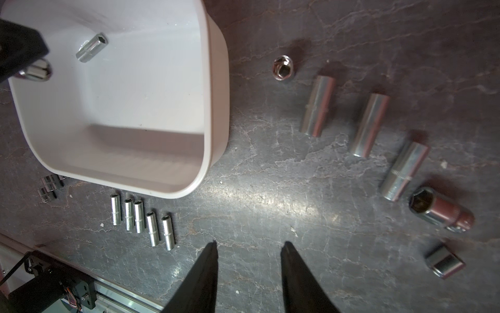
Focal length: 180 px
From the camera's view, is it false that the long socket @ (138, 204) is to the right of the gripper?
Yes.
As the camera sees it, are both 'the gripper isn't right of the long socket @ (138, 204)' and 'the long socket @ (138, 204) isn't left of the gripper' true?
No.
